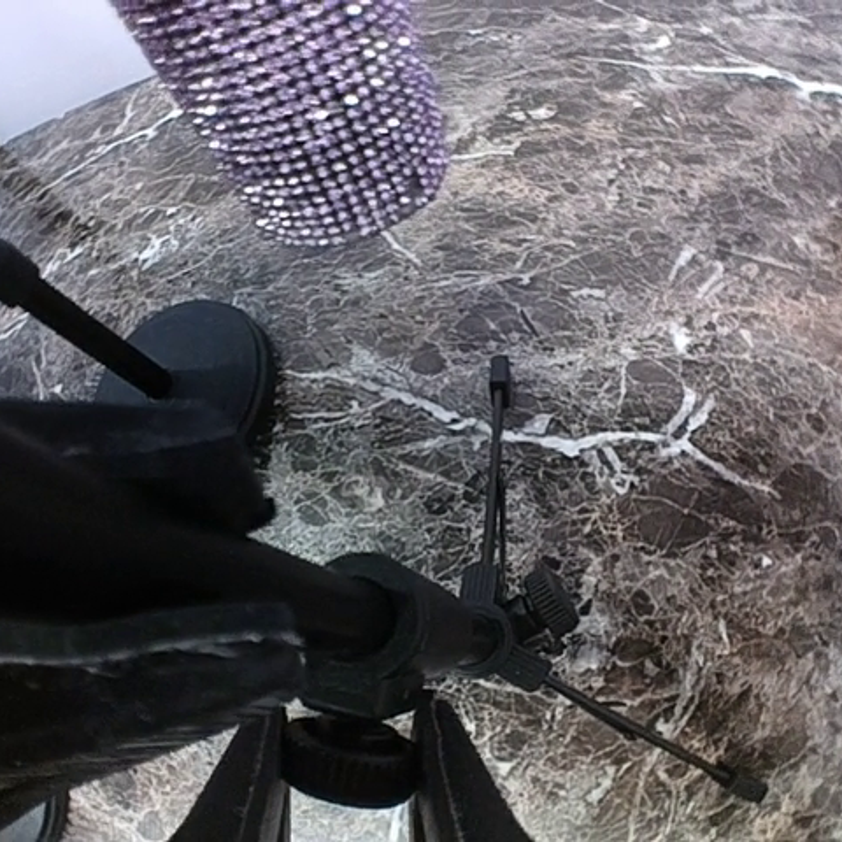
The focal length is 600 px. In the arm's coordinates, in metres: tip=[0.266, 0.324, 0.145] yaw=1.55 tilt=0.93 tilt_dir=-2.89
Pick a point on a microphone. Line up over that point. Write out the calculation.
Microphone: at (311, 97)
Spot straight below the gripper: (349, 726)
Error right in the image ≈ 0.018 m, ignoring height (the point only appears left of the landing spot because of the viewpoint)
Error up in the image ≈ 0.072 m
Image right, in the arm's axes = (cos(yaw), sin(yaw)) = (cos(1.55), sin(1.55)) = (0.021, 1.000)
Image up, in the arm's axes = (-sin(yaw), cos(yaw)) = (-1.000, 0.021)
Move = error right × image right + error up × image up = 0.018 × (0.021, 1.000) + 0.072 × (-1.000, 0.021) = (-0.072, 0.020) m
Goal = tip + move = (0.266, 0.324) + (-0.072, 0.020) = (0.194, 0.344) m
Length of the move = √((-0.072)² + 0.020²) = 0.075 m
Lined up to begin with (within 0.02 m)? 0.075 ≥ 0.02, so no
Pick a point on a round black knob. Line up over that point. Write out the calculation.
Round black knob: at (356, 763)
Spot straight below the gripper: (349, 726)
Error right in the image ≈ 0.008 m
Error up in the image ≈ -0.004 m
Image right, in the arm's axes = (cos(yaw), sin(yaw)) = (cos(1.55), sin(1.55)) = (0.021, 1.000)
Image up, in the arm's axes = (-sin(yaw), cos(yaw)) = (-1.000, 0.021)
Move = error right × image right + error up × image up = 0.008 × (0.021, 1.000) + (-0.004) × (-1.000, 0.021) = (0.004, 0.008) m
Goal = tip + move = (0.266, 0.324) + (0.004, 0.008) = (0.270, 0.332) m
Length of the move = √(0.004² + 0.008²) = 0.009 m
Lined up to begin with (within 0.02 m)? 0.009 < 0.02, so yes
